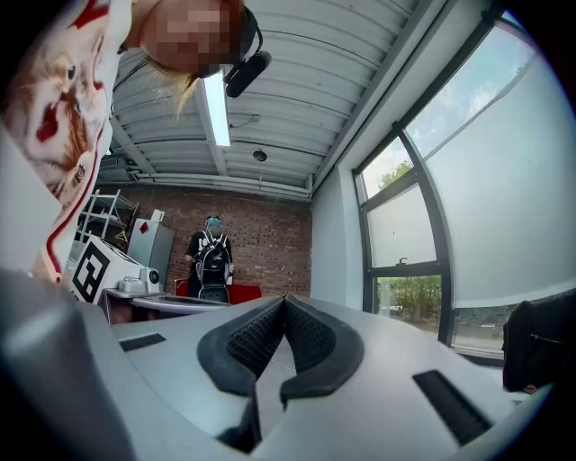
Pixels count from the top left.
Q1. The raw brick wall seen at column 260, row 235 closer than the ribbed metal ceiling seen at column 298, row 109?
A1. no

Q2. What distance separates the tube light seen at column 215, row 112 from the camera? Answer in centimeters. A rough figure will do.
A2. 115 cm

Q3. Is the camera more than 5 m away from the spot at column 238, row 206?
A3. no

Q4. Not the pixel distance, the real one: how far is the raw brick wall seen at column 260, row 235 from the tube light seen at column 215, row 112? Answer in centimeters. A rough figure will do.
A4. 197 cm

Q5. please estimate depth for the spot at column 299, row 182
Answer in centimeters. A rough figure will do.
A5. 287 cm

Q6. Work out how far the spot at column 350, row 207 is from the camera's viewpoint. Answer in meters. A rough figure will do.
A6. 1.74 m

